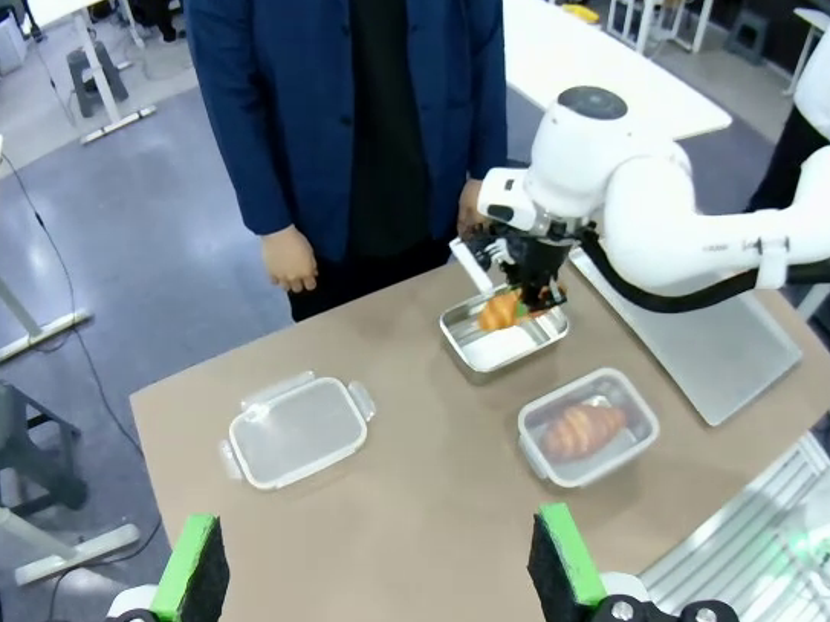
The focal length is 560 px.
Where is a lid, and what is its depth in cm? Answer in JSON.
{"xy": [303, 424], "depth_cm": 80.3}
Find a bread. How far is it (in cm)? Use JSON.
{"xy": [584, 430], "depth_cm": 75.8}
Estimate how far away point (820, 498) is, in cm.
78.3
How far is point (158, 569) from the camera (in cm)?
154.7
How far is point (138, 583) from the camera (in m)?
1.524
